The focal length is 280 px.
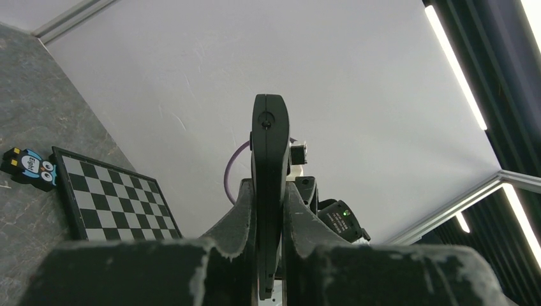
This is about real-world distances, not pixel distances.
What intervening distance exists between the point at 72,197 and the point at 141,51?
1.461 feet

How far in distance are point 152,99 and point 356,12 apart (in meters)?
0.611

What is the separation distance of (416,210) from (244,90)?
2.120 ft

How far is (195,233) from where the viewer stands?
811 mm

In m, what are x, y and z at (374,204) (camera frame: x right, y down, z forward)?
(0.307, 0.158, 0.852)

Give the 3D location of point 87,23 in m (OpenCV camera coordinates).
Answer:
(-0.485, -0.337, 0.707)

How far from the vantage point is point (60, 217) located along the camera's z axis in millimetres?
429

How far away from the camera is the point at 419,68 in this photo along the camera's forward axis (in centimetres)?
79.9

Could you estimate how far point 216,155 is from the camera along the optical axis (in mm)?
787

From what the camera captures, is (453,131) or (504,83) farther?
(504,83)

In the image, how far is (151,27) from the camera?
0.723 metres

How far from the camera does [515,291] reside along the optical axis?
3005mm

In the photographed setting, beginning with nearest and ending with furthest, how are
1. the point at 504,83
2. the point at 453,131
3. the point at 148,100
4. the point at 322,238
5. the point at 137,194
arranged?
the point at 322,238 → the point at 137,194 → the point at 148,100 → the point at 453,131 → the point at 504,83

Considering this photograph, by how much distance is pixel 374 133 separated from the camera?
0.817 metres

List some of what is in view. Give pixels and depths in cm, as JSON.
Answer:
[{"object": "remote control", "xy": [269, 159], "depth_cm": 9.5}]

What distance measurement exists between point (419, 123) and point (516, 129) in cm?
185.3

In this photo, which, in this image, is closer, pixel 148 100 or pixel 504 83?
pixel 148 100

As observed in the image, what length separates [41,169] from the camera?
1.385 ft
